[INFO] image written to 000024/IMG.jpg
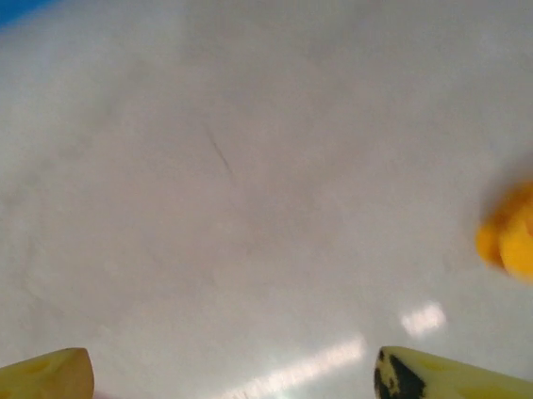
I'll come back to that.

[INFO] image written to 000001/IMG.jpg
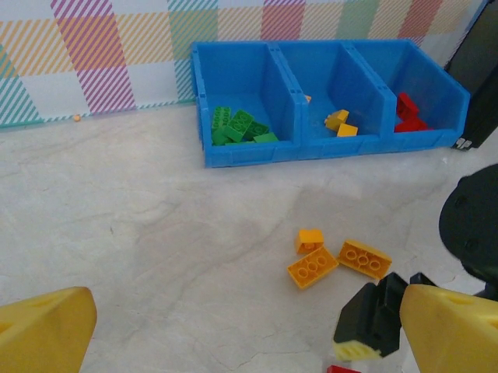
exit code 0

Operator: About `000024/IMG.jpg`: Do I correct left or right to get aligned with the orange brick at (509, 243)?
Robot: Going by the photo, right.
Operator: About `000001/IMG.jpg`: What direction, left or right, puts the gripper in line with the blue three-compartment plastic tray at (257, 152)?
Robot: Right, I think.
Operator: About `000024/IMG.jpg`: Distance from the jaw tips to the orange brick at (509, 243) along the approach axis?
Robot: Something like 113 mm.
